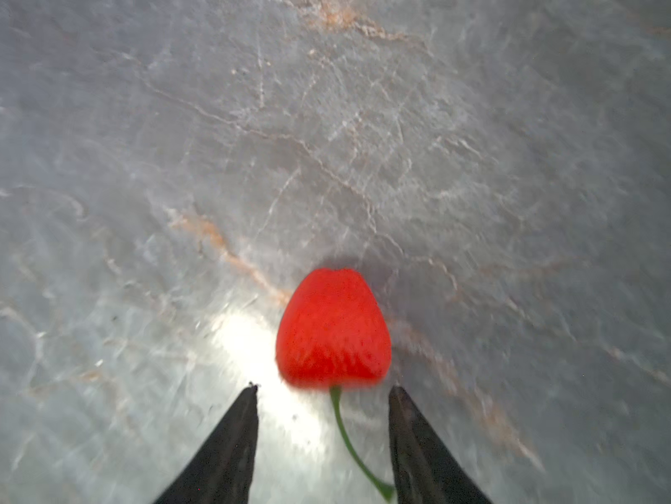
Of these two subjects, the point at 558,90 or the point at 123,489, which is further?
the point at 123,489

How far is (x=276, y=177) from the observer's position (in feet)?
0.387

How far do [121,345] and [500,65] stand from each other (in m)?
0.197

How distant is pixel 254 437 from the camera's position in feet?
0.300

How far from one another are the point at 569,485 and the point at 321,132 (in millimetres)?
161

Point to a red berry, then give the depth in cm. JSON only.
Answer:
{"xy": [333, 327], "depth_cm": 9.1}

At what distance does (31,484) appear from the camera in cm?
13.7

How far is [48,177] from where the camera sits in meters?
0.127

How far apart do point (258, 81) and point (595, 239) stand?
0.144 meters

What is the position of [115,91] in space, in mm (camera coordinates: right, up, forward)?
(-101, 69, 122)

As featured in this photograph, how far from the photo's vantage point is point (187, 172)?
121mm

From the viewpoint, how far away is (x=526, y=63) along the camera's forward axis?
108 mm

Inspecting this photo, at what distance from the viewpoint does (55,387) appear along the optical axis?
0.132m

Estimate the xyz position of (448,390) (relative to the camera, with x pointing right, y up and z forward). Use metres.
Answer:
(0.045, -0.052, 0.117)

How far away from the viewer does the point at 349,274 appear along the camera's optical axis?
109 millimetres

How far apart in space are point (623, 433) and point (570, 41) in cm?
13.8
